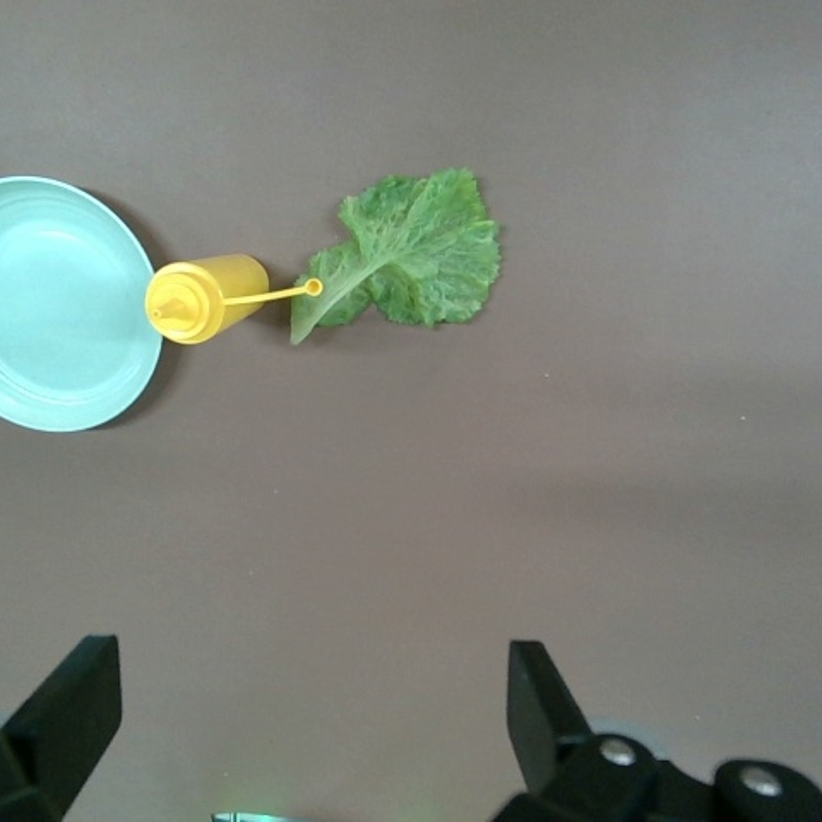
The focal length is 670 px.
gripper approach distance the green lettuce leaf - 33.8 centimeters
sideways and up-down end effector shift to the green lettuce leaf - 5.4 centimeters to the right, 13.6 centimeters up
